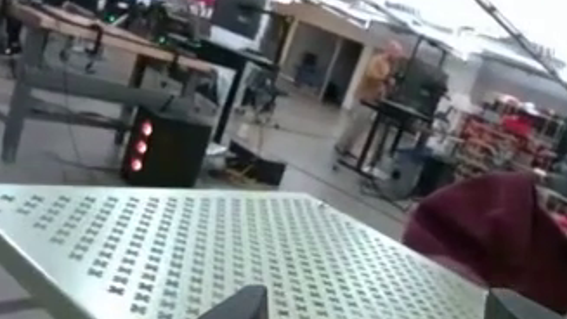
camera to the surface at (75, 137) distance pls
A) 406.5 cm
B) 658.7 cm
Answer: A
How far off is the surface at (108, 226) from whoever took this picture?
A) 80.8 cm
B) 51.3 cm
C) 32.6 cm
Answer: C
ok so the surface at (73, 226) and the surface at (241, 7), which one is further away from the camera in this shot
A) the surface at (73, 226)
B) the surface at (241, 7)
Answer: B
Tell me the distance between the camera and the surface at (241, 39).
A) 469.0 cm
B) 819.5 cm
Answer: A
